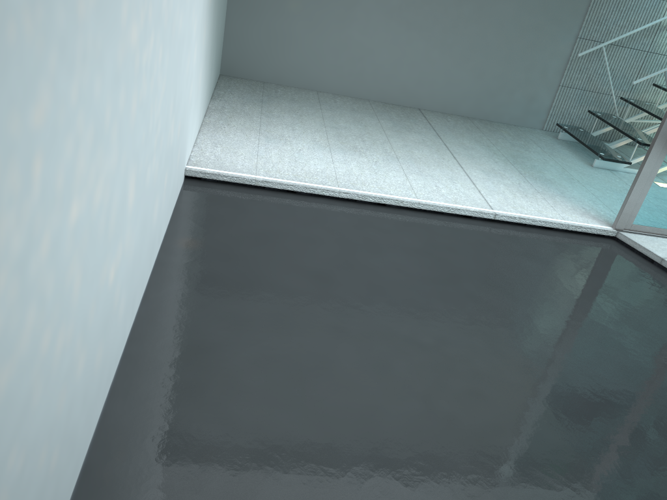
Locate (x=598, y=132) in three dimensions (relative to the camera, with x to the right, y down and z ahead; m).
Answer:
(2.27, -0.84, 4.96)

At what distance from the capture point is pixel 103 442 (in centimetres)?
149

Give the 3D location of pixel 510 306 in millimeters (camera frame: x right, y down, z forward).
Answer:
(762, 328, 2478)

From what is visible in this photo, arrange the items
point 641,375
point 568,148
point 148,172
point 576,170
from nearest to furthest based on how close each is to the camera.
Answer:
point 148,172
point 641,375
point 576,170
point 568,148

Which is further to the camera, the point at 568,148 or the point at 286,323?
the point at 568,148

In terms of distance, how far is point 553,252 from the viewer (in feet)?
10.0

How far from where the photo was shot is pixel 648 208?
330cm

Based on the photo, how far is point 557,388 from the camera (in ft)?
6.70

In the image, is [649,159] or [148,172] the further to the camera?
[649,159]

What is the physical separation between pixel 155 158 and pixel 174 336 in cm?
60

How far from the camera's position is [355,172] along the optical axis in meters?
3.35

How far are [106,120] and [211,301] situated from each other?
1.02m

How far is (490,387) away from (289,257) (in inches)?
38.4

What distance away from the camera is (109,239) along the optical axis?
1.38m

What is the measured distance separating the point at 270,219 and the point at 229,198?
27 cm

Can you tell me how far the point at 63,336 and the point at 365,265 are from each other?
1.58 meters

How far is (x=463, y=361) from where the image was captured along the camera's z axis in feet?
6.80

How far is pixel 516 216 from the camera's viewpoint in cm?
323

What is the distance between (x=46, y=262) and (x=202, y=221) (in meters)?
1.68

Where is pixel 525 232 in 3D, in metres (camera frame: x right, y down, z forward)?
(1.07, 0.01, 3.21)

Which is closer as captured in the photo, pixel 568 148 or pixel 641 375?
pixel 641 375

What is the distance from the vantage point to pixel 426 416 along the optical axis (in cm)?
179

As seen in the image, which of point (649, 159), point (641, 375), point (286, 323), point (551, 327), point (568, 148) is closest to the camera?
point (286, 323)
